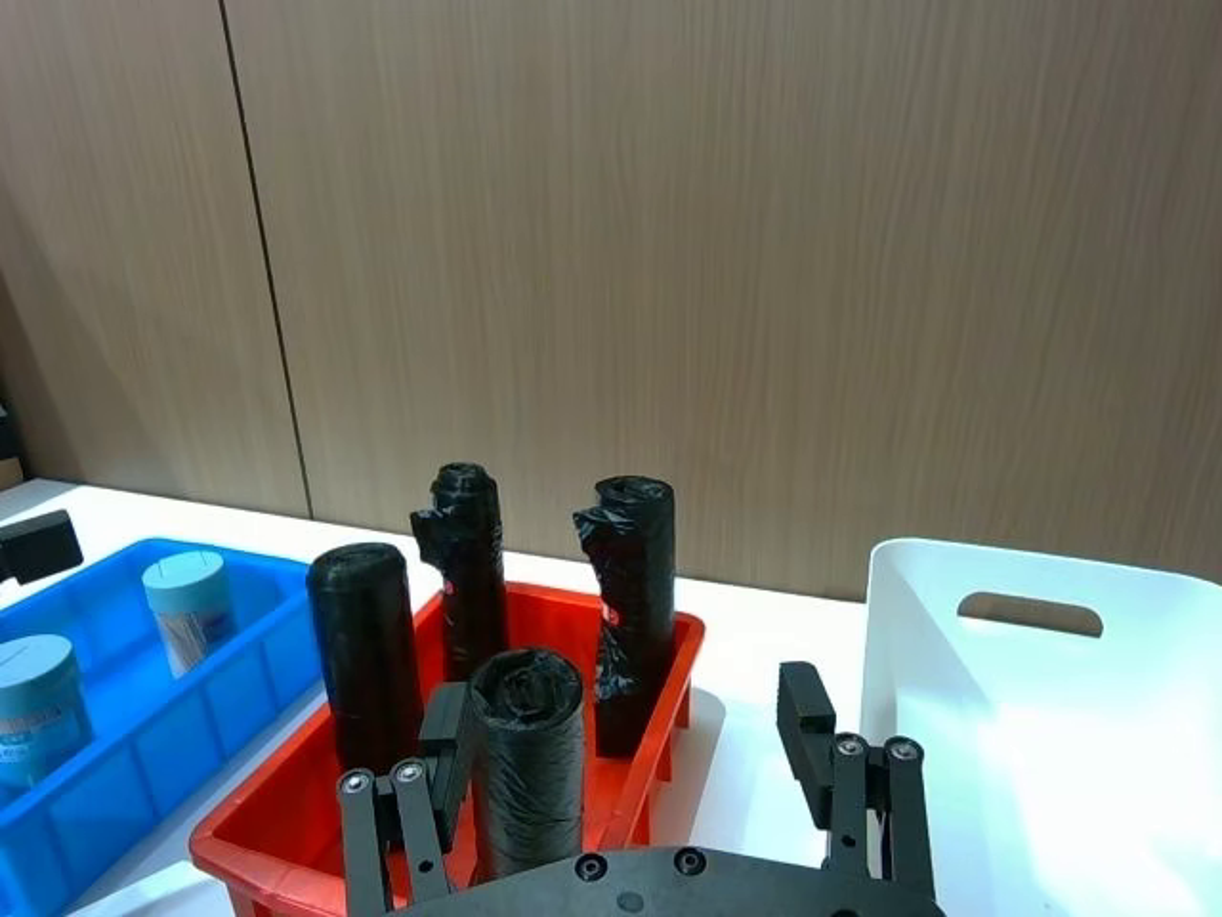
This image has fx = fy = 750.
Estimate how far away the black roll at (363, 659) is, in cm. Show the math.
Actual span ≈ 4.2 cm
Endpoints: (323, 664), (416, 653)
Span in pixels = √((416 − 323)² + (664 − 653)²) = 94 px
Depth = focal length × actual span ÷ span in pixels = 750 × 4.2 ÷ 94 = 33.5 cm
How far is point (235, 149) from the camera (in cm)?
63.7
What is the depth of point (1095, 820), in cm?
39.9
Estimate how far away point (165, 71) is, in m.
0.63
